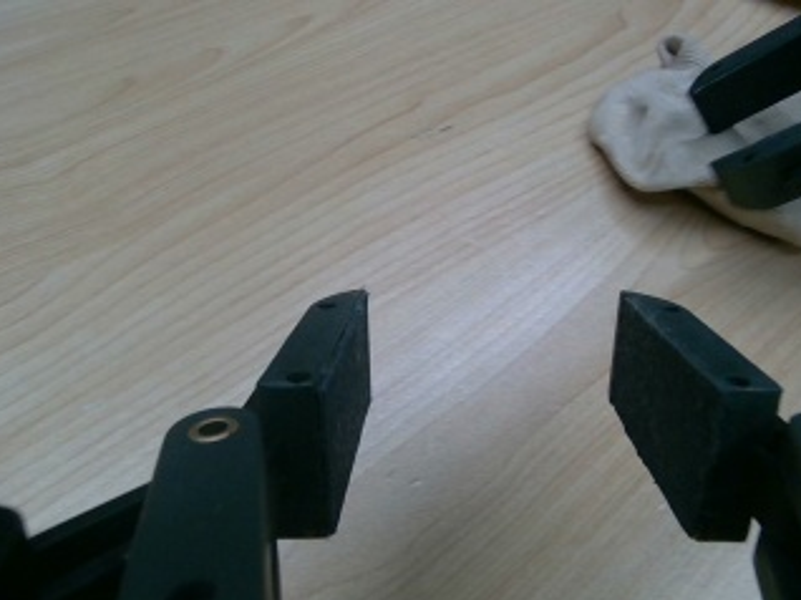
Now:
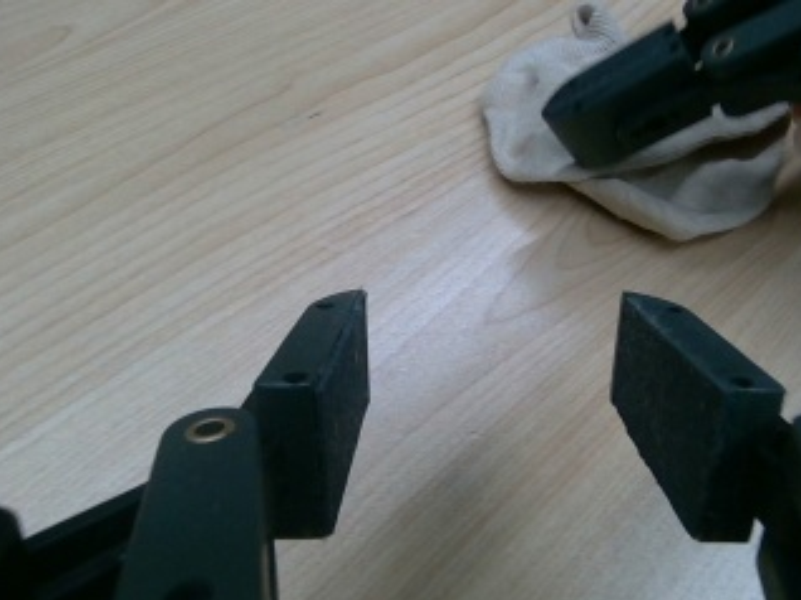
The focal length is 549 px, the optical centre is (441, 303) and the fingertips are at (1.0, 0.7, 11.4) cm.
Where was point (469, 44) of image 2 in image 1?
[578, 70]
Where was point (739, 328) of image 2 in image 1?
out of view
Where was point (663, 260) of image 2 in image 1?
[779, 265]
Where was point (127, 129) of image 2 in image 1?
[281, 137]
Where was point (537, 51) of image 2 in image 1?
[635, 84]
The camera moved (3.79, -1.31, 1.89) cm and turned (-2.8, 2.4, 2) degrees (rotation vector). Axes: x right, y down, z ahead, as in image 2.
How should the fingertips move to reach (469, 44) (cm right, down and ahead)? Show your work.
Same point in image 1: (578, 70)
Lens distortion: small
Corrected for the turn = (578, 70) rotated by (2.8, -2.4, -2) degrees = (548, 36)
Shift in x = 548 - 469 = 79 px
Pixels from centre = 548 - 441 = 107 px
Depth = (focal length * move right - pixels from centre * move ahead) / shift = (549 * 3.79 - 107 * 1.89) / 79 = (2080.71 - 202.23) / 79 = 1878.48 / 79 = 23.8 cm
Right of the camera = (x - centre x) * depth / focal length = (469 - 441) * 23.8 / 549 = 1.2 cm
Down from the camera = (y - centre y) * depth / focal length = (44 - 303) * 23.8 / 549 = -11.2 cm
Offset = (right, down, depth) - fingertips = (1.2, -11.2, 23.8) - (1.0, 0.7, 11.4) = (0.2, -11.9, 12.4) cm
Between the fingers? no
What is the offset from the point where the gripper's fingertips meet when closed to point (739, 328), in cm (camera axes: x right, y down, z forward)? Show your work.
Same point in image 1: out of view, so can't triangulate
Depth: about 16.1 cm
Right of the camera = (x - centre x) * depth / focal length = (739 - 441) * 16.1 / 549 = 8.7 cm
Down from the camera = (y - centre y) * depth / focal length = (328 - 303) * 16.1 / 549 = 0.7 cm
Offset = (right, down, depth) - fingertips = (8.7, 0.7, 16.1) - (1.0, 0.7, 11.4) = (7.7, 0.0, 4.7) cm
Between the fingers? no
